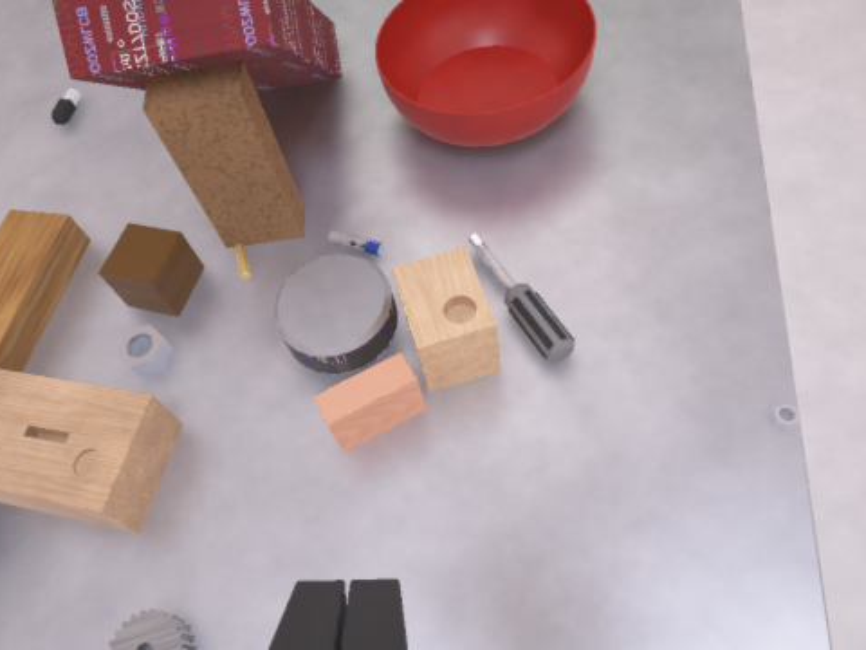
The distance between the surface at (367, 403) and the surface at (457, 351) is 7 cm.
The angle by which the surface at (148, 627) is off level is 0 degrees.
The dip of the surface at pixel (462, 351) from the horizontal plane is 90 degrees.
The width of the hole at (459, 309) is 2 cm.
